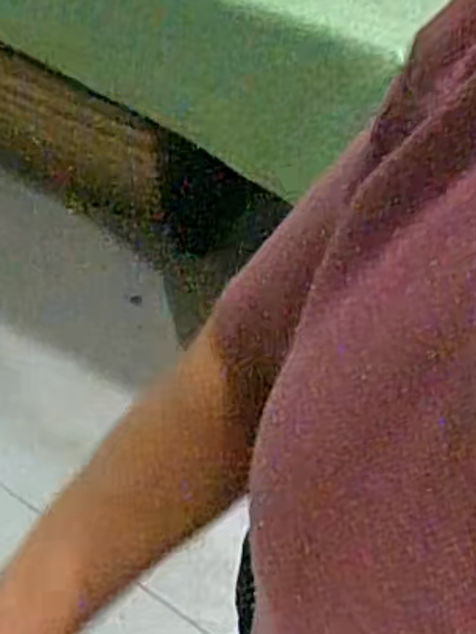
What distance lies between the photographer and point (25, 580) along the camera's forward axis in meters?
0.40

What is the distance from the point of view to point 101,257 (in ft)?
4.90

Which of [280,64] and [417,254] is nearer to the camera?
[417,254]

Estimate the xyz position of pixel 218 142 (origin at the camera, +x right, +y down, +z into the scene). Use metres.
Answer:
(-0.024, -0.227, 1.115)

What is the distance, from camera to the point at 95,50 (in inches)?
42.88

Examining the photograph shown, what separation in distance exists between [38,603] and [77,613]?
1.8cm

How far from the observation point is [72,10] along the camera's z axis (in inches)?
40.41

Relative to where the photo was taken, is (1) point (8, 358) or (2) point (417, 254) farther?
(1) point (8, 358)

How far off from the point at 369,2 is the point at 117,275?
2.419ft

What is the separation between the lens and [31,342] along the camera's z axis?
1.53 m

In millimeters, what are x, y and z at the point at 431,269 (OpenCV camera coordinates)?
(54, -13, 237)

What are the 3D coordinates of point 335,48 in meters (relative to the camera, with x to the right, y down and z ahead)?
(0.107, -0.294, 0.935)

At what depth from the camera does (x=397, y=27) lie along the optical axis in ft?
2.97

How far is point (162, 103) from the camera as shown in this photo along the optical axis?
1.09m

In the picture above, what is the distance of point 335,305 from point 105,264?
4.176 feet

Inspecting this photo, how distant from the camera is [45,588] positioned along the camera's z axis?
1.320ft

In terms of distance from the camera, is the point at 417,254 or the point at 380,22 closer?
the point at 417,254

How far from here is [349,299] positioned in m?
0.25

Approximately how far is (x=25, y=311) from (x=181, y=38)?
0.69 m

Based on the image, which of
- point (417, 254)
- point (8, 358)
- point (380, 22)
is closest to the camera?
point (417, 254)

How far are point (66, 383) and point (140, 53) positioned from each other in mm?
695

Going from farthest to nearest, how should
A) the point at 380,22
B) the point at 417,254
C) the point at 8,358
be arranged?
the point at 8,358
the point at 380,22
the point at 417,254

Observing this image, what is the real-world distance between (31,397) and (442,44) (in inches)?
55.05
